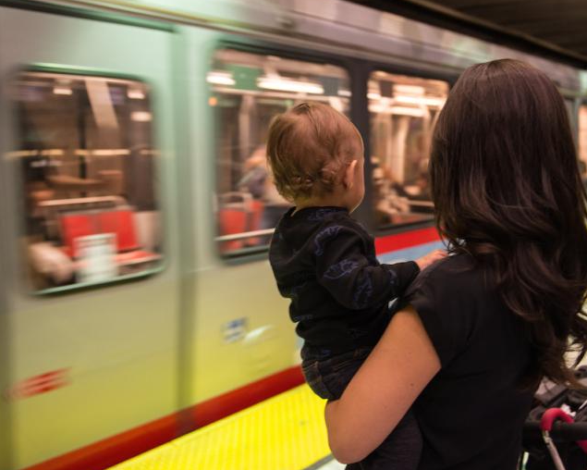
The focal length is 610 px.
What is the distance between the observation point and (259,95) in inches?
129

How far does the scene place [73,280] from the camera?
2.55 metres

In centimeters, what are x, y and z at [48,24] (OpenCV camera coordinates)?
(-97, -83, 240)

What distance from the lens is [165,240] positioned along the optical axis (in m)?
2.88

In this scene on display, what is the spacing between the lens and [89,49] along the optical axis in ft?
8.29

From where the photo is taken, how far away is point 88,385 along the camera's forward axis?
8.71 ft

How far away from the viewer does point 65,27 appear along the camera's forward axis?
2.45 m

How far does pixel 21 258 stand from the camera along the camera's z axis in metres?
2.38

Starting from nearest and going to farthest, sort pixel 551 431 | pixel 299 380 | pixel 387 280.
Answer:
pixel 387 280
pixel 551 431
pixel 299 380

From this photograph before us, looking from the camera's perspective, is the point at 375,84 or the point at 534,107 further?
the point at 375,84

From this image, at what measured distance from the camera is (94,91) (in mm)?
2577

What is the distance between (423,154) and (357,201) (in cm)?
336

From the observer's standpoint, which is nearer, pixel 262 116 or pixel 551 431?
pixel 551 431

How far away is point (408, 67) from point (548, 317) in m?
3.56

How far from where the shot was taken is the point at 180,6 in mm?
2850

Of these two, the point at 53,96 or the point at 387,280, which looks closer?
the point at 387,280

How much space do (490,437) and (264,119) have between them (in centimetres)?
244

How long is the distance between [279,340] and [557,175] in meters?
2.61

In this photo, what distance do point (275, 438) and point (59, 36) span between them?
211 centimetres

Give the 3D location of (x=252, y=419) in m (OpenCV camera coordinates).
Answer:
(-0.21, 0.96, 3.22)

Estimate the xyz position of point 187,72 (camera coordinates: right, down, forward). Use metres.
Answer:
(-0.51, -0.78, 2.91)

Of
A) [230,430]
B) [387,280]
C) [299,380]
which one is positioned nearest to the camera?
[387,280]

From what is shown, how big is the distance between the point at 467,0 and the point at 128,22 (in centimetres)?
571
